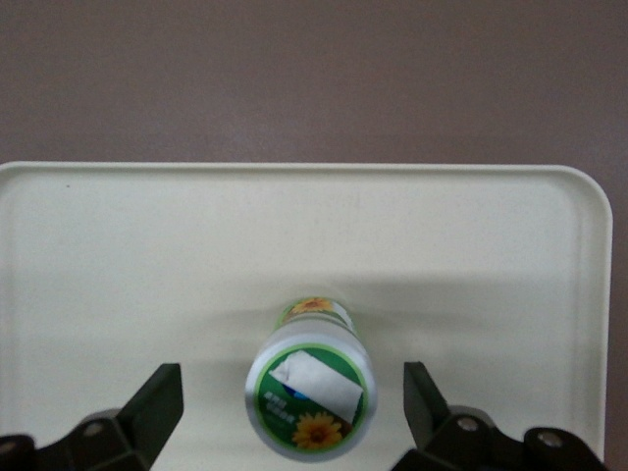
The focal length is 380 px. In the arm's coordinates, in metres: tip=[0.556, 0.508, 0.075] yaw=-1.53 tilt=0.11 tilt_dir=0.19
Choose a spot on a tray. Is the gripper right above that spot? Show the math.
Tray: at (467, 270)
Where the gripper would land: (294, 365)
Offset right in the image ~ 0.101 m
Offset up in the image ~ 0.028 m
Image right, in the arm's axes = (cos(yaw), sin(yaw)) = (cos(-1.53), sin(-1.53)) = (0.041, -0.999)
Image up, in the arm's axes = (-sin(yaw), cos(yaw)) = (0.999, 0.041)
Move = offset right * image right + offset up * image up = 0.101 * (0.041, -0.999) + 0.028 * (0.999, 0.041) = (0.032, -0.100) m
Goal = tip + move = (0.556, 0.508) + (0.032, -0.100) = (0.588, 0.408) m
Distance to move = sqrt(0.032**2 + (-0.100)**2) = 0.105 m
Lined up (within 0.02 m)? 0.105 >= 0.02, so no
